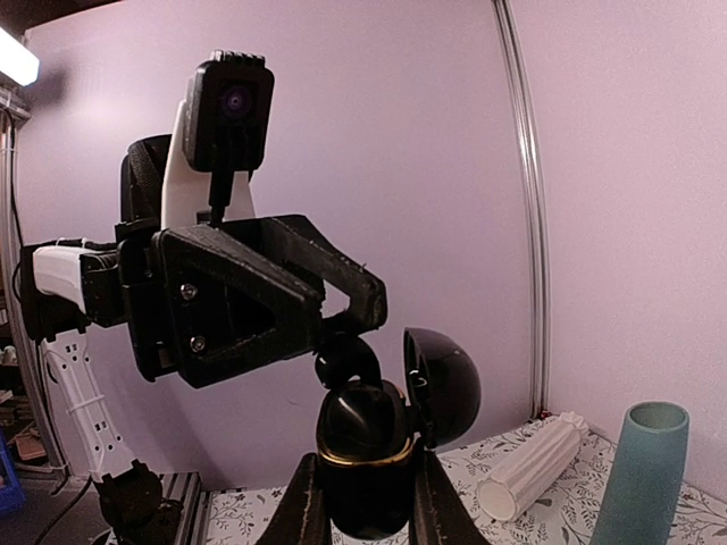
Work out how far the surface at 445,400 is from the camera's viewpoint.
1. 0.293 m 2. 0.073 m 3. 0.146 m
2
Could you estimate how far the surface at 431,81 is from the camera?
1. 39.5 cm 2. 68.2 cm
2
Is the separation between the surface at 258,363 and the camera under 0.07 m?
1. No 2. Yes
1
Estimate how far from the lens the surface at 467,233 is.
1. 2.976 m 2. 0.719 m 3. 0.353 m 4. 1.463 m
2
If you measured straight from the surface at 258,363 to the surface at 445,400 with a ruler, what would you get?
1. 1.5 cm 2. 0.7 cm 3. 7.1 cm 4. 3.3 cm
3
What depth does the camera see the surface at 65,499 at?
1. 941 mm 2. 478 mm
2
